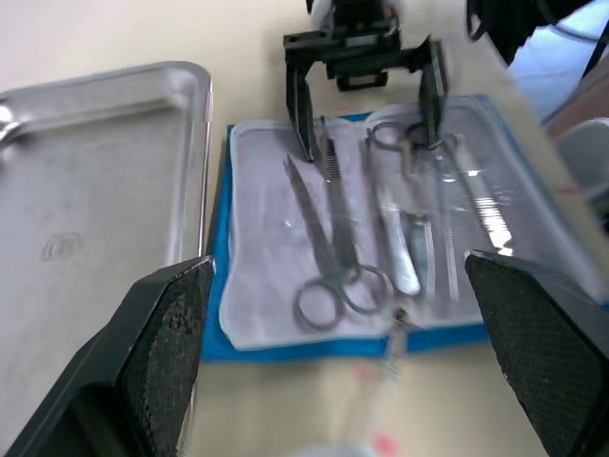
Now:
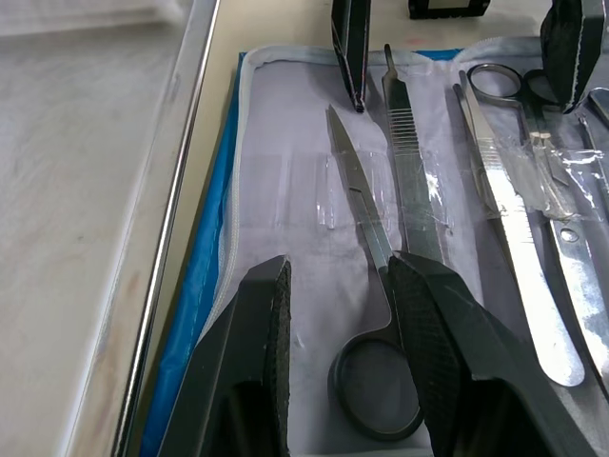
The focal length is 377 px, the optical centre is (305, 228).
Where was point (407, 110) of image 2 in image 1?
[335, 157]
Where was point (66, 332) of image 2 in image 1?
hidden
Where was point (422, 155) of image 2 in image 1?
[343, 184]
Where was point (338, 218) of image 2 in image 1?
[296, 222]
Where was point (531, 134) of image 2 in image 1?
[407, 166]
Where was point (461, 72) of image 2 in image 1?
[368, 130]
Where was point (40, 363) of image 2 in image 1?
hidden
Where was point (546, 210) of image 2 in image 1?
[413, 209]
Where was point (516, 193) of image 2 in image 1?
[393, 202]
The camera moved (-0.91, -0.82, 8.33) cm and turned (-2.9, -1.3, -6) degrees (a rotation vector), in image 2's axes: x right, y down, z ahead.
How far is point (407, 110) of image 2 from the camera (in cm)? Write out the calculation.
Same point in image 1: (335, 157)
Lens distortion: small
Corrected for the turn = (335, 157) rotated by (2.9, 1.3, 6) degrees = (352, 141)
Shift in x = 352 − 407 = -55 px
Pixels from centre = 352 − 305 = 47 px
Depth = (focal length × move right − pixels from centre × move ahead) ÷ shift = (377 × (-0.91) − 47 × 8.33) ÷ (-55) = (-343.07 − 391.51) ÷ (-55) = -734.58 ÷ (-55) = 13.4 cm
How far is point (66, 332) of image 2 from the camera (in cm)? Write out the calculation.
Same point in image 1: hidden, so can't triangulate
Estimated depth ≈ 10.1 cm
